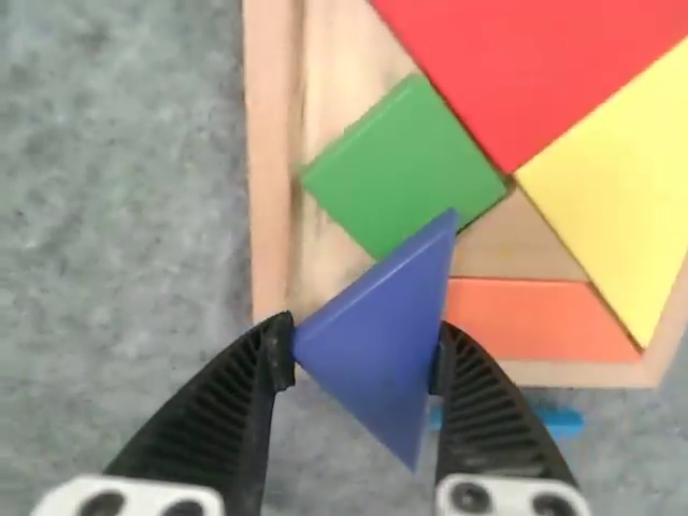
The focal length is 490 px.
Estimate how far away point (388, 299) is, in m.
0.11
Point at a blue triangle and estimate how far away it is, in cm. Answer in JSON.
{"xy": [383, 332], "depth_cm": 11.5}
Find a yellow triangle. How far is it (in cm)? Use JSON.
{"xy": [619, 204], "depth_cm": 12.4}
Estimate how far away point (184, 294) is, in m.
0.14
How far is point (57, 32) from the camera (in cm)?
10.9
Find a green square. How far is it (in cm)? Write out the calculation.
Position in the image: (402, 168)
Edge pixels: (342, 227), (463, 130)
Size in pixels = √((463 - 342)² + (227 - 130)²) = 155 px
True size ≈ 3.7 cm
Depth = focal length · true size / size in pixels = 490 · 3.7 / 155 = 11.7 cm
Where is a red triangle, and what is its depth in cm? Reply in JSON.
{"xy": [536, 63], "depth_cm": 10.7}
